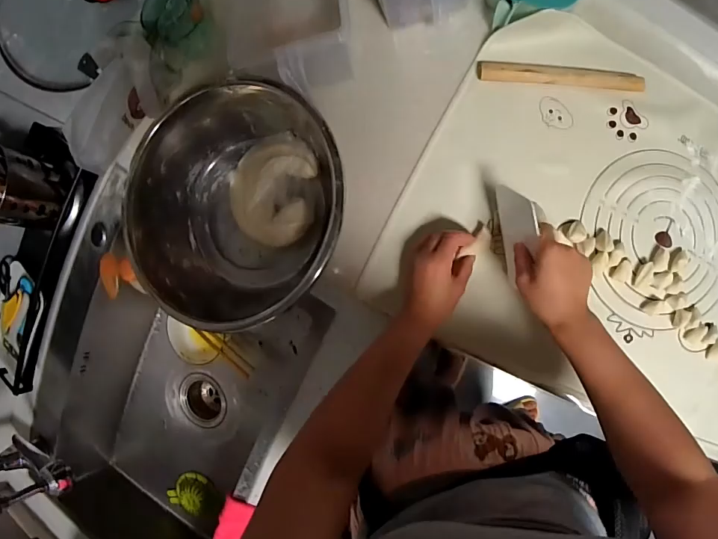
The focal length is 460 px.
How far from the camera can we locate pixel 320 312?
0.615 meters

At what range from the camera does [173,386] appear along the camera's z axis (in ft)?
2.822

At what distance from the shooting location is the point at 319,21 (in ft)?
2.118

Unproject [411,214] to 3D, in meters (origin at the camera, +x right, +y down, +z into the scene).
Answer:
(0.067, -0.071, 0.591)

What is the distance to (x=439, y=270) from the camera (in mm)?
515

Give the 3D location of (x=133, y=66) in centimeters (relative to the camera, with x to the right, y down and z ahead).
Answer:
(-32.3, -25.6, 52.8)

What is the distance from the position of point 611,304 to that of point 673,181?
20.1 cm

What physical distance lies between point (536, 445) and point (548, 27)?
55.5 centimetres

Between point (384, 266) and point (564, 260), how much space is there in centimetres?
23.6

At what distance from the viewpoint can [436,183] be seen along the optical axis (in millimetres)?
585

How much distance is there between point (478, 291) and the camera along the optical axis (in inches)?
22.77

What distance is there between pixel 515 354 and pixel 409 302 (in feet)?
0.531

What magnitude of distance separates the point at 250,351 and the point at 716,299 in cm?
78.2

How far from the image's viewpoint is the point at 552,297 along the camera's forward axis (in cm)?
43.2

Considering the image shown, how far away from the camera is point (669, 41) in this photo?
0.533 metres

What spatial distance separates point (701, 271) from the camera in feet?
1.695

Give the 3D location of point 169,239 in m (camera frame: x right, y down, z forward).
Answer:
(-0.266, -0.034, 0.600)

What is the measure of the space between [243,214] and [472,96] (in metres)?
0.342
